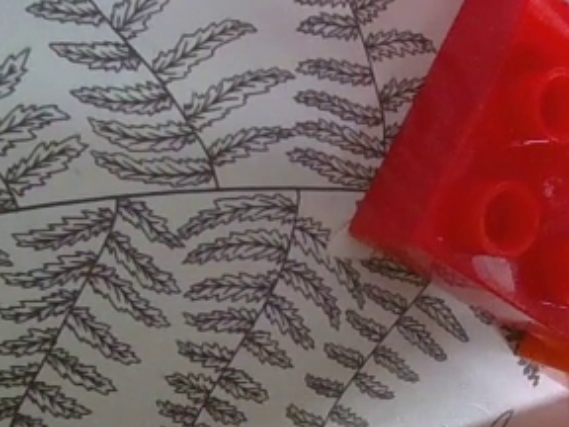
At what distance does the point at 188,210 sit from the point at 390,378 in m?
0.040

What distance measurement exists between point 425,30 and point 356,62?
0.012m

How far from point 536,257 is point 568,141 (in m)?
0.015

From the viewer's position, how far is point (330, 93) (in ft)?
0.355

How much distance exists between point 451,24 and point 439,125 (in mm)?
22

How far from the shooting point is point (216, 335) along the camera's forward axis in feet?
0.343

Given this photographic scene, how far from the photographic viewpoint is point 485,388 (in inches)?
4.72

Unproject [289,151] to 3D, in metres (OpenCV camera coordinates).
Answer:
(0.001, -0.008, 0.107)

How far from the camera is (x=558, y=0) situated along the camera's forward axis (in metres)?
0.103

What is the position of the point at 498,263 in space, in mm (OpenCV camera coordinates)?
(27, 6, 96)

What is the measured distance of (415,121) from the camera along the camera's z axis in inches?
4.26

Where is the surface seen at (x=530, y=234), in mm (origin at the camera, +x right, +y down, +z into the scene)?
(31, 3, 93)

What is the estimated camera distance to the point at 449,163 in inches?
3.70

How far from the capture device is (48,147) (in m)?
0.096

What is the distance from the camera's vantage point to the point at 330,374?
4.35 inches

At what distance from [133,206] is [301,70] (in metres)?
0.029

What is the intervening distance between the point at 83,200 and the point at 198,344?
24 mm

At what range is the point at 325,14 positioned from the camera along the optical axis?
0.353ft
